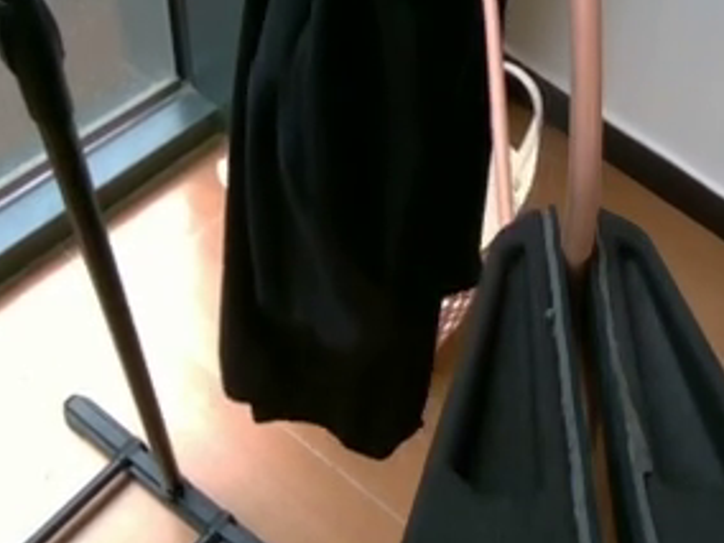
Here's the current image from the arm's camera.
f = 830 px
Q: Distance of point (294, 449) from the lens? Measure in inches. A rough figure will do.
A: 49 inches.
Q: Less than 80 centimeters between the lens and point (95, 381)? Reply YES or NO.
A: NO.
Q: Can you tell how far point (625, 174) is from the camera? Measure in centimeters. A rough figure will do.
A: 165 centimeters.
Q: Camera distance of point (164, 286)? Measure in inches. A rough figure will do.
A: 56 inches.
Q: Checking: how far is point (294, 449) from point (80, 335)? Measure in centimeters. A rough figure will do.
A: 37 centimeters.
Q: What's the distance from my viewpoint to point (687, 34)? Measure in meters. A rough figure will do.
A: 1.38 meters.
